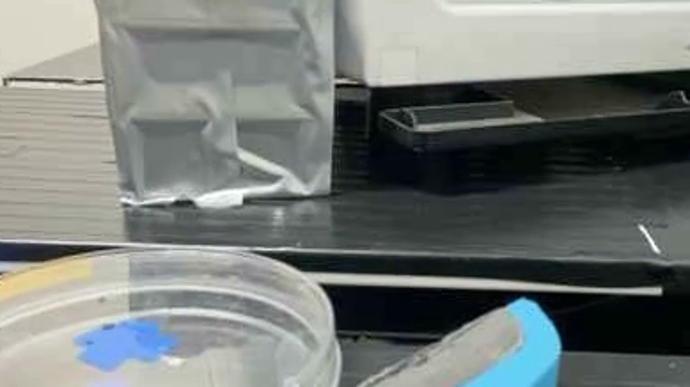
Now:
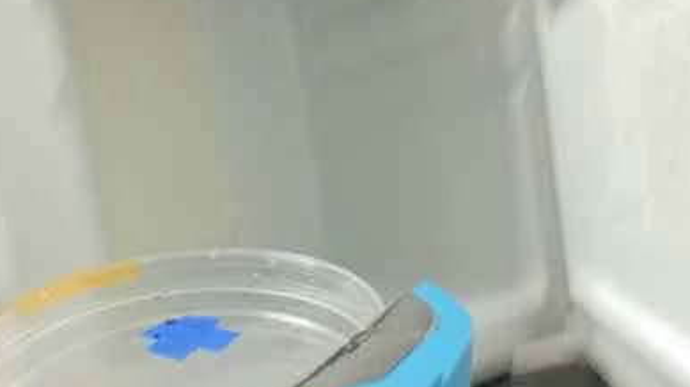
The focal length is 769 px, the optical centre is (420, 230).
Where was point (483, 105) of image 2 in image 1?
out of view
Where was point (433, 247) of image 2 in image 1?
out of view
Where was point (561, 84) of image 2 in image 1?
out of view
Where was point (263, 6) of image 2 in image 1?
out of view
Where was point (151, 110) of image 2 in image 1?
out of view
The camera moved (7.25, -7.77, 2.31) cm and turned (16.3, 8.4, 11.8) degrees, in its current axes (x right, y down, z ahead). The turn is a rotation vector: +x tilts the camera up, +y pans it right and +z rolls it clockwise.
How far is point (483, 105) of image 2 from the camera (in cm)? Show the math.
In image 1: out of view, so can't triangulate
Depth ≈ 51.3 cm
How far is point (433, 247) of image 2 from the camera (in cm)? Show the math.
In image 1: out of view, so can't triangulate
Depth ≈ 58.5 cm
